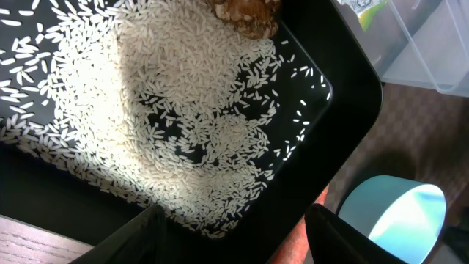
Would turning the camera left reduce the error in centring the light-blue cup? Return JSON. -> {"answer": "no"}
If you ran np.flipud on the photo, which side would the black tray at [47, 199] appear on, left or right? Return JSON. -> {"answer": "left"}
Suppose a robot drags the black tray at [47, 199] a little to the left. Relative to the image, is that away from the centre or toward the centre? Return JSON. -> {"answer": "away from the centre"}
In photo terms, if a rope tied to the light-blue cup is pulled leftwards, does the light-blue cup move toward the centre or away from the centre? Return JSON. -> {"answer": "toward the centre"}
